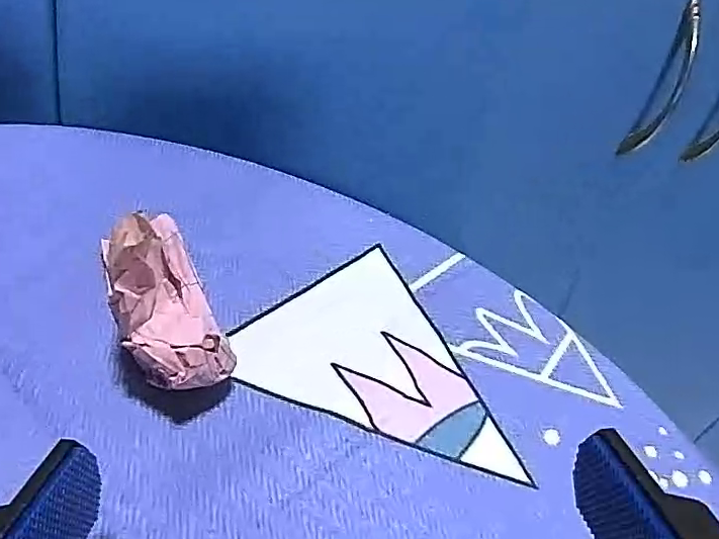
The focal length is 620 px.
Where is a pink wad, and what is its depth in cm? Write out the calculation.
Position in the image: (168, 316)
Edges: (119, 218), (195, 390)
Size in pixels = √((195 − 119)² + (390 − 218)²) = 188 px
Actual size ≈ 5.1 cm
Distance from the camera = focal length × actual size ÷ size in pixels = 620 × 5.1 ÷ 188 = 16.8 cm
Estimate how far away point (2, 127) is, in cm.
25.1
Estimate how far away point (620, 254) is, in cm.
44.0
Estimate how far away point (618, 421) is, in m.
0.21
